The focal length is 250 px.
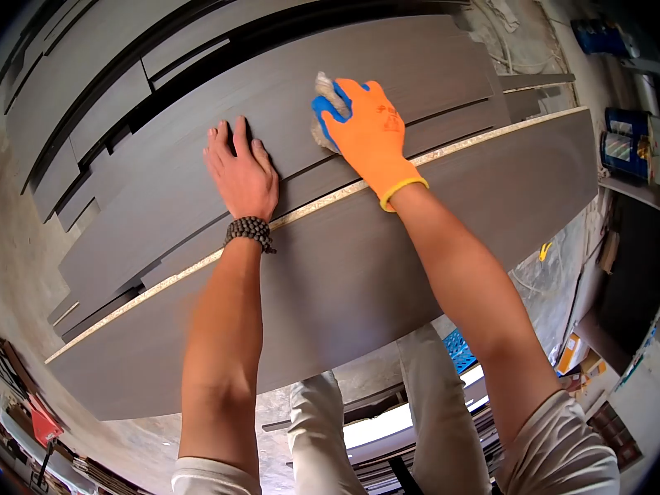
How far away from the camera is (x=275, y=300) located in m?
0.511

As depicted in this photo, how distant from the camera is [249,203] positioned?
364 mm

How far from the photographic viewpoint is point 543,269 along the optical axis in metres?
1.040

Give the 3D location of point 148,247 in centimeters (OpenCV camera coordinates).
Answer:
(-35.8, -0.3, 41.0)

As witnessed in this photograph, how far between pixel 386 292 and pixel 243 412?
0.421 m

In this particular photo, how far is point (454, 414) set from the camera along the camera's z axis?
39.2 cm

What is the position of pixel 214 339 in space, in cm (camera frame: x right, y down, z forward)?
(-11.8, 9.4, 22.9)

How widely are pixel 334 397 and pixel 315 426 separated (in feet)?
0.488

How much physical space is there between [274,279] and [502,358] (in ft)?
1.374

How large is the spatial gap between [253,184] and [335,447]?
54.4 centimetres

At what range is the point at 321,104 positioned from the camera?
0.309 metres

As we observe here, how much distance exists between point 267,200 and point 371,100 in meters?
0.210

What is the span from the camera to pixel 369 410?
3.583ft

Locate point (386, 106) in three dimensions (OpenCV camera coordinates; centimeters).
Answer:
(7.3, -17.9, 28.2)

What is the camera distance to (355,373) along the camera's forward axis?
3.315ft

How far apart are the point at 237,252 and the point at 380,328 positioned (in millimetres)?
429

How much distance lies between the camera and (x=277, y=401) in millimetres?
1000

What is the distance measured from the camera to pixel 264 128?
0.381 meters
